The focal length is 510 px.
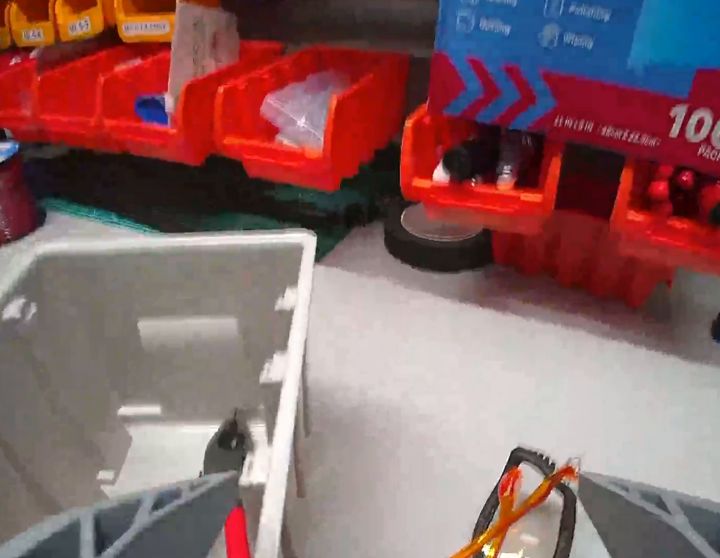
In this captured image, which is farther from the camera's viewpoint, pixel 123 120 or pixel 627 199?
pixel 123 120

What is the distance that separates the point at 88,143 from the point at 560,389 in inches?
19.01

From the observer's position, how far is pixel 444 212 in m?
0.346

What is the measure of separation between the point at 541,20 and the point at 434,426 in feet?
0.776

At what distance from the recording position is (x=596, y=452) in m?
0.278

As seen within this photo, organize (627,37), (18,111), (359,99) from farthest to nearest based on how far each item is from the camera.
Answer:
1. (18,111)
2. (359,99)
3. (627,37)

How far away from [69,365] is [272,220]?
29.7 cm

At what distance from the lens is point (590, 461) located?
0.897ft

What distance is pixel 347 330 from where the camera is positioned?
15.03 inches

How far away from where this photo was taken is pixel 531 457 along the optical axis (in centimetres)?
23.6

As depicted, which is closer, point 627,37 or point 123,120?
point 627,37

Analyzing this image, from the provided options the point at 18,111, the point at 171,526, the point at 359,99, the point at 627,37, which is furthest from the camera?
the point at 18,111

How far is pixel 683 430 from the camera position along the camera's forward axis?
0.286 metres

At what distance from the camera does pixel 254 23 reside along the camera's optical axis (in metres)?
0.556

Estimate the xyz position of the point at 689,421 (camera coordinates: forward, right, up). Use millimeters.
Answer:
(292, 213, -89)

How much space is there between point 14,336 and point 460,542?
23.5 cm

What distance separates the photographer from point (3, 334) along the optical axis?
0.716ft

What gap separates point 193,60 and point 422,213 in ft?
0.801

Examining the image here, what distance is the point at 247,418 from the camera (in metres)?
0.304

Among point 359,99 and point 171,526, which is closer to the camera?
point 171,526

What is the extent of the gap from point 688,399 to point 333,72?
401 mm

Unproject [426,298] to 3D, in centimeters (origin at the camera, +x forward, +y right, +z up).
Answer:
(41.2, 5.3, -1.4)

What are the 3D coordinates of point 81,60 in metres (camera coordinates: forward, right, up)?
(0.525, -0.290, 0.229)
